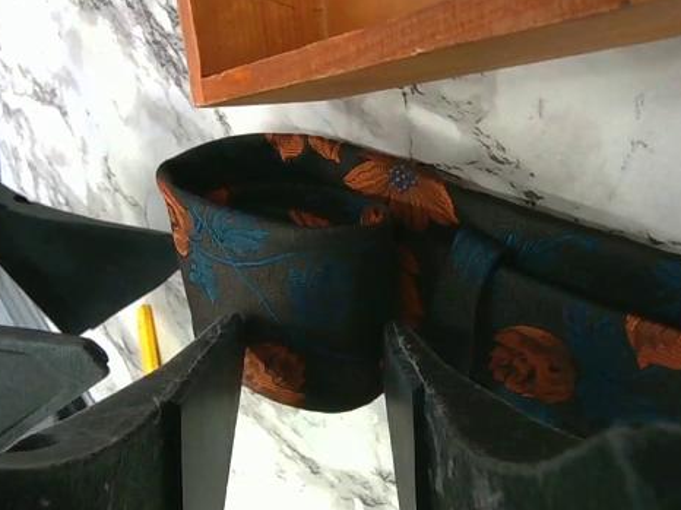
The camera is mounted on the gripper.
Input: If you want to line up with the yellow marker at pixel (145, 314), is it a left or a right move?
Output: left
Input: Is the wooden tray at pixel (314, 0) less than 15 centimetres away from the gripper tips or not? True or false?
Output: true
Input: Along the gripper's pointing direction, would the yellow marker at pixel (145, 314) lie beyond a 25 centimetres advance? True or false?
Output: false
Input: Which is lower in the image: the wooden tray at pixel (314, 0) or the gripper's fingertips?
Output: the gripper's fingertips
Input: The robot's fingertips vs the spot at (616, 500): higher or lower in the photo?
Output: higher
